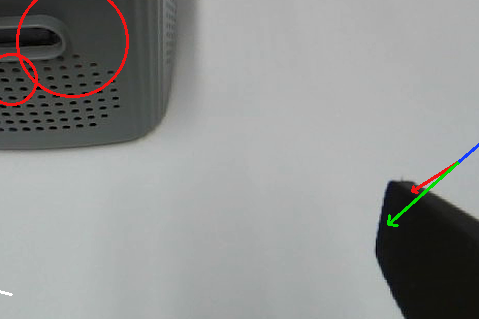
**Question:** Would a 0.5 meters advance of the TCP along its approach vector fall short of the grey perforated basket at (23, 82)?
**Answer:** Nope.

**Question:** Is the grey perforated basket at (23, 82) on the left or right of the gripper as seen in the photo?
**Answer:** Left.

